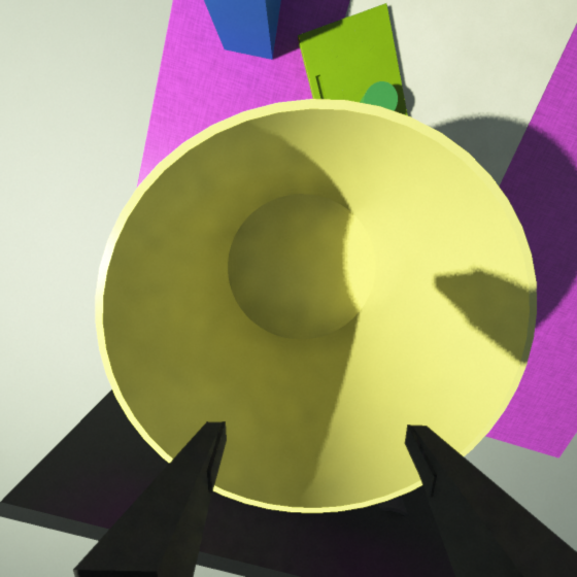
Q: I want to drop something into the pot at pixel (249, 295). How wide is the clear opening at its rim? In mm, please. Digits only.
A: 240
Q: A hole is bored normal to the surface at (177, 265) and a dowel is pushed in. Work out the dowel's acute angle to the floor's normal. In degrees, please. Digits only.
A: 82
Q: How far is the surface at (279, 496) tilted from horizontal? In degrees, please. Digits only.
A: 87
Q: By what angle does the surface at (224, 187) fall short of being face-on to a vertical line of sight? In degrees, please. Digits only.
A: 82
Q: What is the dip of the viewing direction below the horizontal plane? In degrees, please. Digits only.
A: 75
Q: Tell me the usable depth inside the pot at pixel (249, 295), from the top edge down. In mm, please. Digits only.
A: 209
